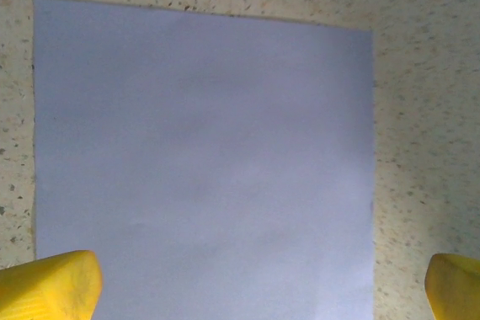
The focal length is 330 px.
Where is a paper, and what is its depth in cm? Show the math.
Position in the image: (205, 140)
Edge pixels: (36, 175), (372, 175)
Apparent span = 372 - 36 = 336 px
Real span ≈ 19.4 cm
Depth = focal length · real span / apparent span = 330 · 19.4 / 336 = 19.1 cm
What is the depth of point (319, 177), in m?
0.20
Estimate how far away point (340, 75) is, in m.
0.21
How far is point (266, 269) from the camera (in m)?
0.20
